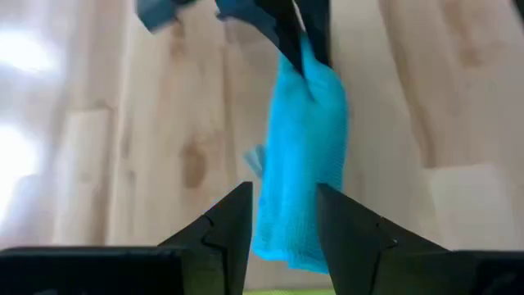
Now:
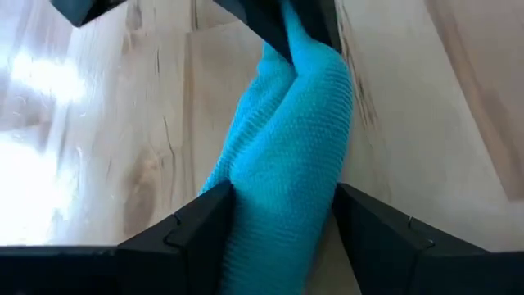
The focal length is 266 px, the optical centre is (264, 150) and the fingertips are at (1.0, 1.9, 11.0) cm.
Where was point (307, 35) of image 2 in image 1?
[315, 57]
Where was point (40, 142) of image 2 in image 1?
[109, 123]
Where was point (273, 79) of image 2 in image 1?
[293, 88]
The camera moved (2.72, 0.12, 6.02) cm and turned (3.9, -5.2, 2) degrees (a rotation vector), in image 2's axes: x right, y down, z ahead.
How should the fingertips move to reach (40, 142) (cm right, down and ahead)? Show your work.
In image 1: (109, 123)
Lens distortion: small
With the camera's turn undone = (109, 123) rotated by (-3.9, 5.2, -2) degrees = (140, 147)
Parallax in x = 140 − 40 = 100 px
Pixels from centre = 140 − 264 = -124 px
Depth = (focal length × move right − pixels from centre × move ahead) ÷ parallax = (266 × 2.72 − (-124) × 6.02) ÷ 100 = (723.52 − (-746.48)) ÷ 100 = 1470 ÷ 100 = 14.7 cm
Right of the camera = (x − centre x) × depth ÷ focal length = (40 − 264) × 14.7 ÷ 266 = -12.4 cm
Down from the camera = (y − centre y) × depth ÷ focal length = (142 − 150) × 14.7 ÷ 266 = -0.4 cm
From the fingertips = (right, down, depth) − fingertips = (-12.4, -0.4, 14.7) − (1.0, 1.9, 11.0) = (-13.4, -2.3, 3.7) cm
Is that point where the fingertips would close? no
